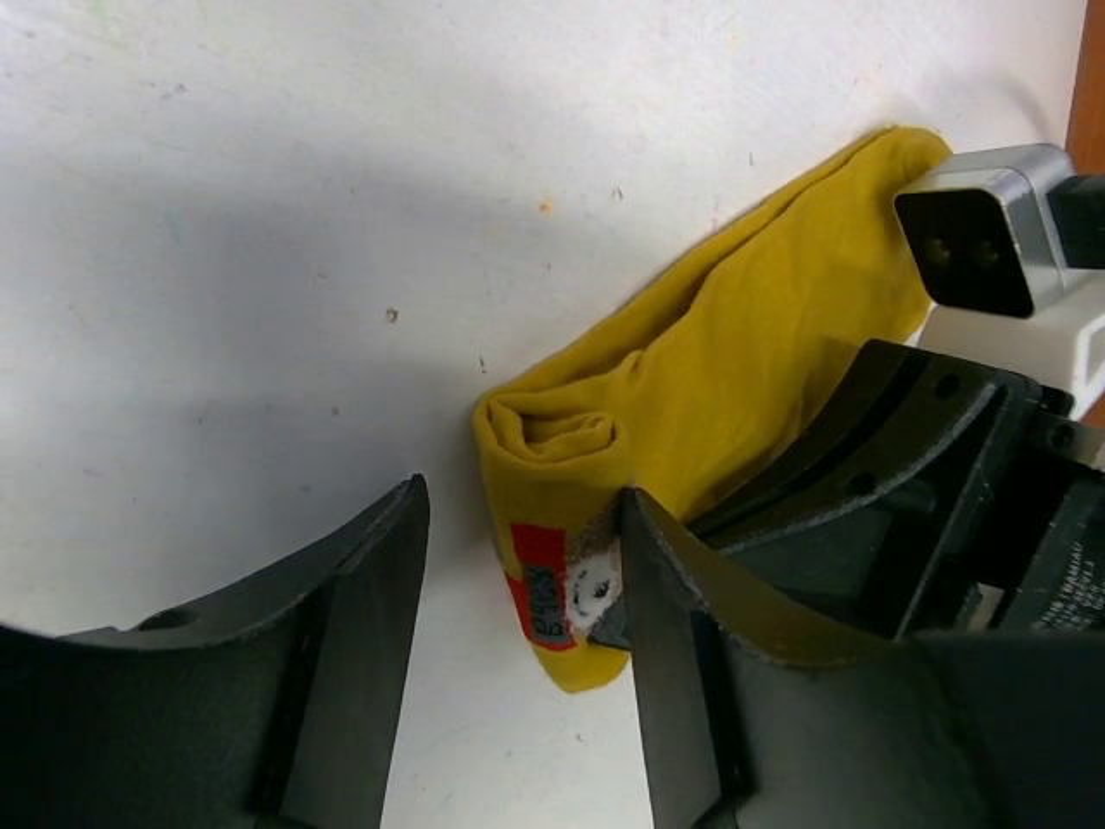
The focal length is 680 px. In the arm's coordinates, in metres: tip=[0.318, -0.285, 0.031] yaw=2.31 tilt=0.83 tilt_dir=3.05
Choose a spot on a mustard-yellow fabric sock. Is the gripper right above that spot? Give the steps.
Mustard-yellow fabric sock: at (674, 401)
Spot straight below the gripper: (523, 499)
Gap right in the picture ≈ 0.053 m
Gap up in the picture ≈ 0.012 m
Picture right, in the arm's axes = (cos(yaw), sin(yaw)) = (cos(2.31), sin(2.31)) = (-0.674, 0.739)
Picture up, in the arm's axes = (-sin(yaw), cos(yaw)) = (-0.739, -0.674)
Move = gap right × picture right + gap up × picture up = 0.053 × (-0.674, 0.739) + 0.012 × (-0.739, -0.674) = (-0.045, 0.031) m
Target = tip + move = (0.318, -0.285) + (-0.045, 0.031) = (0.273, -0.254) m
Length of the move = √((-0.045)² + 0.031²) = 0.055 m
Lined up (within 0.02 m)? 0.055 ≥ 0.02, so no
